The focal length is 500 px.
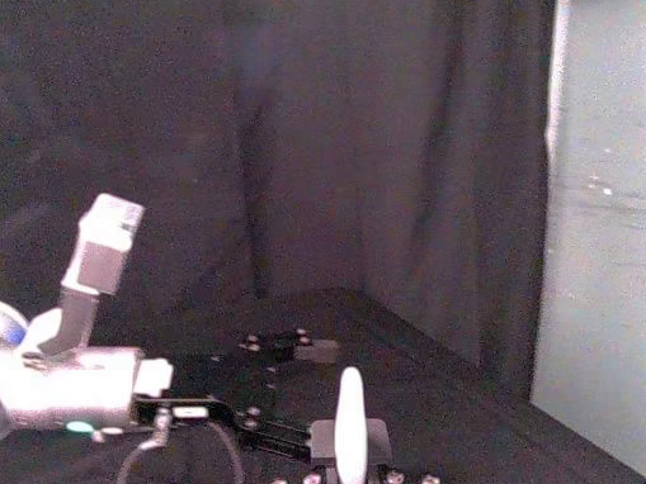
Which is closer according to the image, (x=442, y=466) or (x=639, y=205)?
(x=442, y=466)

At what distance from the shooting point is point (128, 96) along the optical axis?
0.685 metres

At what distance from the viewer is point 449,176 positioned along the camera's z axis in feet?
2.771

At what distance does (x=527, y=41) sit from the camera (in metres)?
0.767

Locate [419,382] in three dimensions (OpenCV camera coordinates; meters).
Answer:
(0.112, 0.164, 0.582)

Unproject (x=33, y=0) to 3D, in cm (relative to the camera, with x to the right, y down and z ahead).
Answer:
(-36.4, -30.4, 62.0)

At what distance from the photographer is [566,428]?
48.6 centimetres

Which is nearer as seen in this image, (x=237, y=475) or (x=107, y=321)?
(x=237, y=475)

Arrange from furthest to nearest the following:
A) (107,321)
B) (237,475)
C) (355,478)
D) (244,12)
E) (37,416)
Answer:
1. (107,321)
2. (244,12)
3. (237,475)
4. (37,416)
5. (355,478)

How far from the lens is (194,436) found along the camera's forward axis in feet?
1.593

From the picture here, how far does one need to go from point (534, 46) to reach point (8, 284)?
0.856 meters

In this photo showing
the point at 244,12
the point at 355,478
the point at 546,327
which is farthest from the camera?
the point at 546,327

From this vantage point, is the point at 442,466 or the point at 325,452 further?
the point at 442,466

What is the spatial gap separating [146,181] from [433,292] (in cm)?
51.8

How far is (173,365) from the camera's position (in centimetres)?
36.8

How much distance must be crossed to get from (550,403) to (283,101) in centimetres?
70.0

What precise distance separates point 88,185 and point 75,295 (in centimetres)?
47.4

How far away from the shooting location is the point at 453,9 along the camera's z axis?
77.4cm

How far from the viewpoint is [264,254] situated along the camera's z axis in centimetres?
83.4

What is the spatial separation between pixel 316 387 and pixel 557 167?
54.3 cm

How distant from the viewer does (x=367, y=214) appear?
2.814 feet

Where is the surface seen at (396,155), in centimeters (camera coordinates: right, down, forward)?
(12.1, -14.3, 82.8)

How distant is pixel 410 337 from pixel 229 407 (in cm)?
39.7
